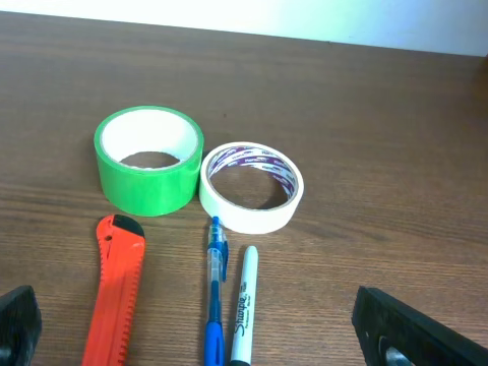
To get closer to the green tape roll, which way should the gripper slide sideways in the camera's view, left or right?
(a) right (b) left
b

If the green tape roll were moved farther out on its current side of the gripper, which way would it go in the image, left or right?
(a) right (b) left
b

